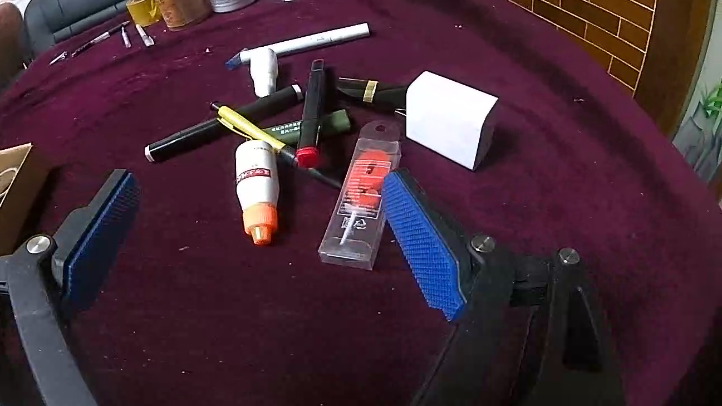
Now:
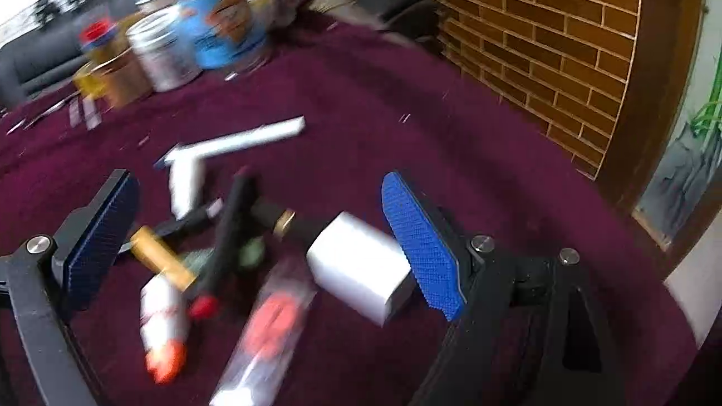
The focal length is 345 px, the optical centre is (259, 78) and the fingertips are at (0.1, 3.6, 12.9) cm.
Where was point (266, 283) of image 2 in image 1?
[359, 140]
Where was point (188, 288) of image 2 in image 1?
[281, 151]
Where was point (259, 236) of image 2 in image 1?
[341, 109]
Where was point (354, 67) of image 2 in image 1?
out of view
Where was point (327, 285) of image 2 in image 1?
[417, 138]
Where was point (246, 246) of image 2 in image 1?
[334, 114]
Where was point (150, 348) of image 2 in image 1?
[246, 208]
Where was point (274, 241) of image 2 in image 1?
[358, 112]
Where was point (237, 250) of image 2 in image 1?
[327, 115]
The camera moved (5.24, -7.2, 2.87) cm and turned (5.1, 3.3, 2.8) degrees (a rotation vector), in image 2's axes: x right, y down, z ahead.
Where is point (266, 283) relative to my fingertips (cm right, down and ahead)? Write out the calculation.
In image 1: (359, 140)
Lens distortion: too large to triangulate
Estimated depth ≈ 18.9 cm
Right of the camera ≈ 0.4 cm
Down from the camera ≈ 12.8 cm
Offset = (right, down, depth) − fingertips = (0.4, 12.8, 18.9) − (0.1, 3.6, 12.9) = (0.3, 9.2, 6.0) cm
Between the fingers? no
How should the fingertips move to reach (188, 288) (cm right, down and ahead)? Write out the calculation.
In image 1: (281, 151)
Lens distortion: too large to triangulate
Estimated depth ≈ 19.4 cm
Right of the camera ≈ -4.7 cm
Down from the camera ≈ 13.9 cm
Offset = (right, down, depth) − fingertips = (-4.7, 13.9, 19.4) − (0.1, 3.6, 12.9) = (-4.8, 10.3, 6.5) cm
Between the fingers? no
